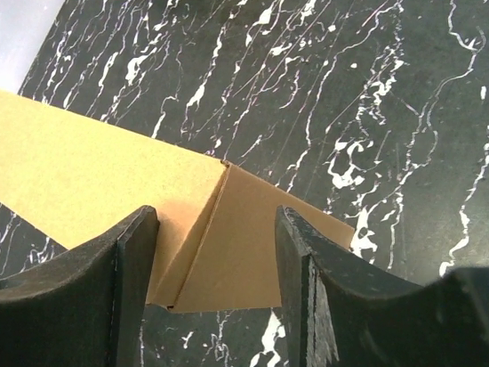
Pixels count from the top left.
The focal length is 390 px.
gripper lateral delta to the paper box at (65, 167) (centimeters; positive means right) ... -7.7
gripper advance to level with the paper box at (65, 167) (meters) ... 0.044
